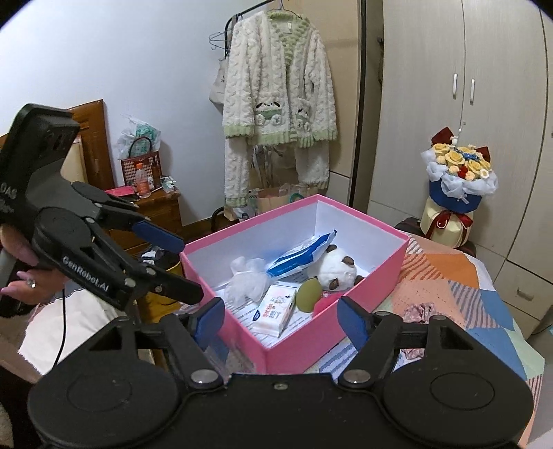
<question>What's the distance to point (285, 57) from the camera position? Answer in a sentence.</question>
<answer>From the lens, point (285, 57) is about 0.907 m away.</answer>
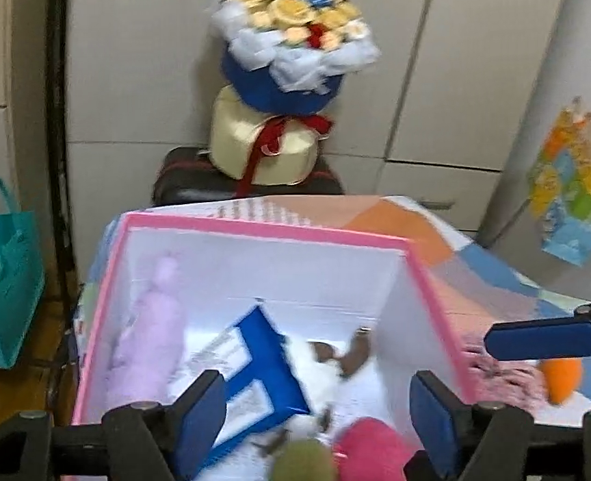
<question>What's the distance to point (299, 98) from the camera position? Answer in a sentence.</question>
<answer>From the lens, point (299, 98) is about 0.771 m away.</answer>
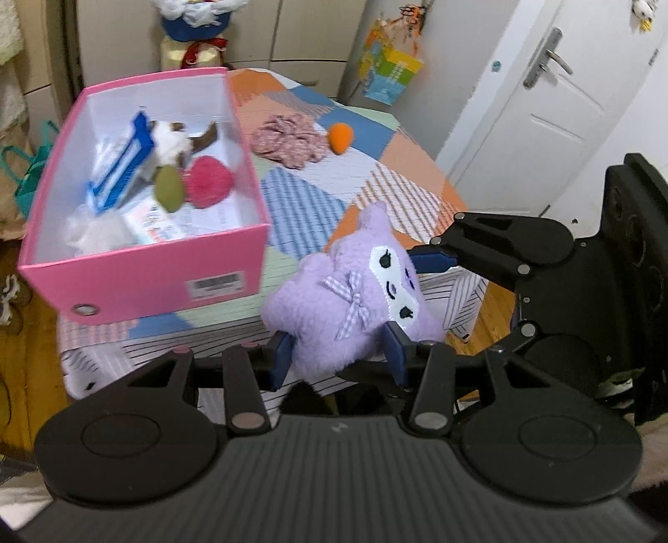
<question>What's the distance to point (226, 315) from the camera position? Answer in a sentence.</question>
<answer>From the lens, point (226, 315) is about 0.280 m away.</answer>
